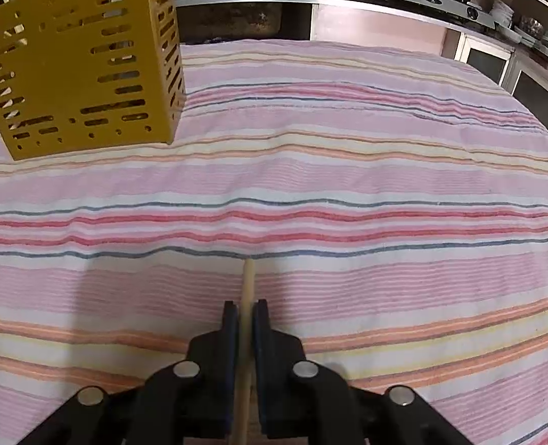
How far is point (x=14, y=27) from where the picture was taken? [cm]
roughly 11.7 cm
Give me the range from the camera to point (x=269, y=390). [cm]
roughly 7.1 cm
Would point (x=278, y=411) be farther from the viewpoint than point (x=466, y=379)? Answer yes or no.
no
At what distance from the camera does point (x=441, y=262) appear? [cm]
roughly 14.2 cm
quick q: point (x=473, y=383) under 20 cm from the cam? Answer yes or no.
yes
